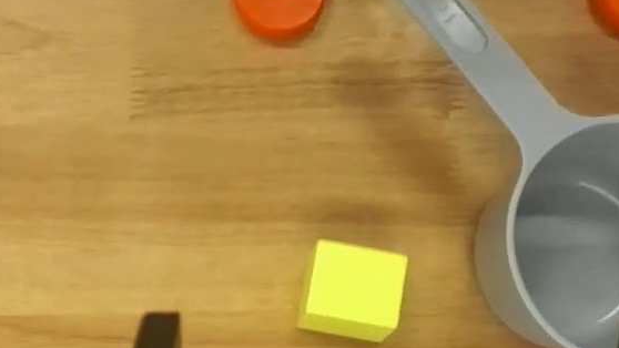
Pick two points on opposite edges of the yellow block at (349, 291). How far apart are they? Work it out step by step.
Real span ~ 3.6 cm
Endpoints: (304, 283), (401, 300)
Span in the image = sqrt((401 - 304)**2 + (300 - 283)**2) = 98 px
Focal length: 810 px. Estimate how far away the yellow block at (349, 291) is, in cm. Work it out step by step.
Distance from the camera = focal length * real span / span in the image = 810 * 3.6 / 98 = 29.8 cm
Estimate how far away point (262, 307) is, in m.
0.32
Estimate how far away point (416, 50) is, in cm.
33.6
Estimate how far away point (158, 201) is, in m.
0.33
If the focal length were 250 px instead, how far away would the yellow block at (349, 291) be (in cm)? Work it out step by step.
Distance from the camera = focal length * real span / span in the image = 250 * 3.6 / 98 = 9.2 cm
